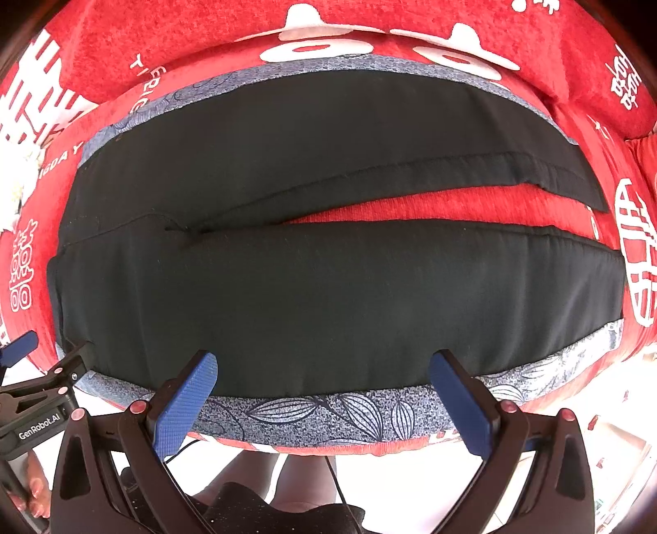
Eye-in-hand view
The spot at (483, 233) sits 7.2 inches from the camera.
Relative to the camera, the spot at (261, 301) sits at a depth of 7.2 inches.
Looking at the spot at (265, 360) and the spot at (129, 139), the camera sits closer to the spot at (265, 360).
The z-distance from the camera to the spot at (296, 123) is 8.0 inches.
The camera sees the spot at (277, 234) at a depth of 7.4 inches.
